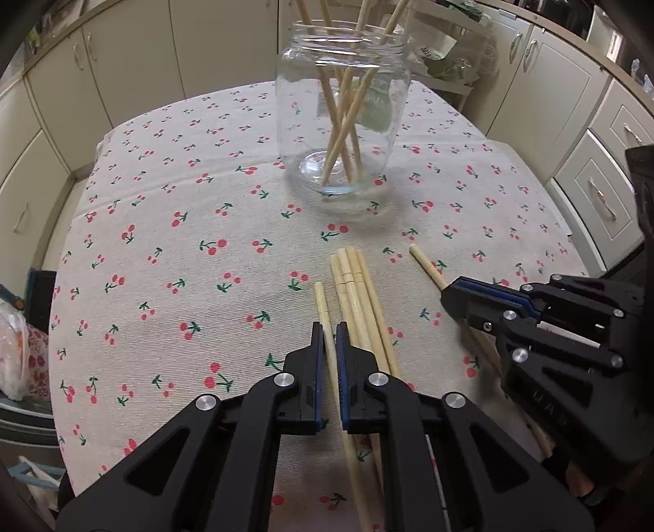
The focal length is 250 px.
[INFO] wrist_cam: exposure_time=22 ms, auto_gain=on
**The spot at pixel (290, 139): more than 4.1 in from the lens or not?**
Yep

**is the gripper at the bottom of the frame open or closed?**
Nearly closed, small gap between the fingers

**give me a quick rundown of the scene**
A kitchen with pale cabinets around a table covered in a cherry-print cloth. A clear glass container with some wooden sticks in it stands toward the back, and more sticks lie loose on the cloth. Black gripper hardware reaches in from the bottom and the right.

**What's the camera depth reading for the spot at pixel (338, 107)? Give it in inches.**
It's 4.9 in away.

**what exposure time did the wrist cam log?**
22 ms

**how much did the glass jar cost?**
Can't tell the jar's price from a photo.

